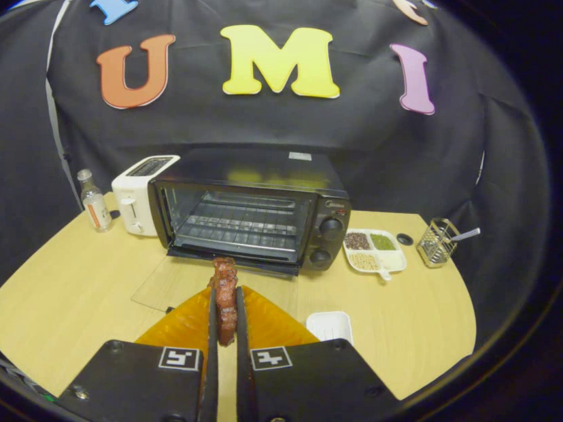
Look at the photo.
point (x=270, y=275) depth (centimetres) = 41.5
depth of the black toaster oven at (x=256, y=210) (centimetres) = 54.7
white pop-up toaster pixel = (x=137, y=193)
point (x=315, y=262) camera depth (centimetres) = 38.3
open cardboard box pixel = not in this picture
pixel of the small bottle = (x=94, y=201)
